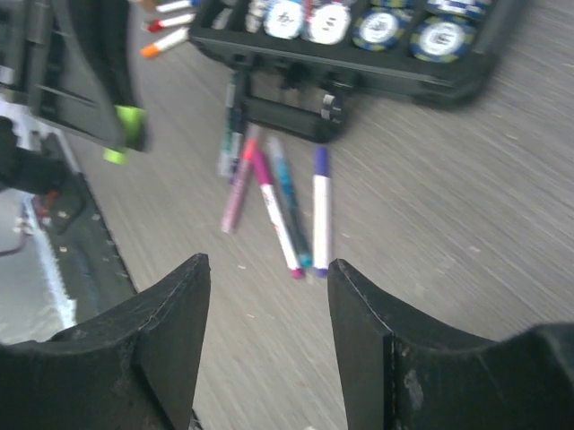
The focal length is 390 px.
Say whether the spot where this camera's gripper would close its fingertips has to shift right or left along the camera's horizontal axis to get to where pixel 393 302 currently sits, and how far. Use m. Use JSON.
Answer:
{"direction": "right", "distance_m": 0.034}

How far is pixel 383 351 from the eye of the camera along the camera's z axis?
7.3cm

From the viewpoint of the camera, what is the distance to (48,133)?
643 mm

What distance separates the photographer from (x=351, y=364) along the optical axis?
10.4cm

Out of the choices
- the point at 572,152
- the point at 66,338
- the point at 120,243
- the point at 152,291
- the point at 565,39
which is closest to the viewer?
the point at 66,338

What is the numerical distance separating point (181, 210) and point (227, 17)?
220 mm

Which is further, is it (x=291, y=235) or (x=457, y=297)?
(x=291, y=235)

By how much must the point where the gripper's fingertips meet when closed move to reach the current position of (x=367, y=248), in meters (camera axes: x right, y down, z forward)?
(0.076, 0.009, 0.182)

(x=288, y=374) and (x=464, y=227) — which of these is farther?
(x=288, y=374)

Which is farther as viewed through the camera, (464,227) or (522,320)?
(464,227)

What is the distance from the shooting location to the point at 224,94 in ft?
1.53

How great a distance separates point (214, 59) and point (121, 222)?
24.0cm

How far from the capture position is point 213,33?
1.401 ft

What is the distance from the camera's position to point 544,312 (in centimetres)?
26.0

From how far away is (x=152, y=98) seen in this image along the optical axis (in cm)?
54.1

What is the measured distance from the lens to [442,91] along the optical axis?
293mm

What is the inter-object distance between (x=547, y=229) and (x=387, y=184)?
0.394 ft

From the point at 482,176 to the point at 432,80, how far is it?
83mm

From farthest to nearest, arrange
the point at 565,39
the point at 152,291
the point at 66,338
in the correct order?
the point at 565,39 > the point at 152,291 > the point at 66,338

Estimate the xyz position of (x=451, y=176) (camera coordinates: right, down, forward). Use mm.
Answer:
(131, -31, 313)

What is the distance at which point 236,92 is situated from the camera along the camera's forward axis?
16.61 inches

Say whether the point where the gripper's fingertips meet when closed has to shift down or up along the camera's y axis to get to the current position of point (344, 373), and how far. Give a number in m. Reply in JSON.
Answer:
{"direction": "down", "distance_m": 0.027}

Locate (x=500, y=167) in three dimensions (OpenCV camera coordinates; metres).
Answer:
(0.162, -0.036, 0.297)

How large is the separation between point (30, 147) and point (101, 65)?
510 millimetres

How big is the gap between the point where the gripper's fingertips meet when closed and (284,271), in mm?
219

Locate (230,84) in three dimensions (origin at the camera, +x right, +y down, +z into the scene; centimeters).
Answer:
(-6.7, -15.6, 46.3)

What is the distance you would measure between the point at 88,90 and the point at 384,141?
24.0cm
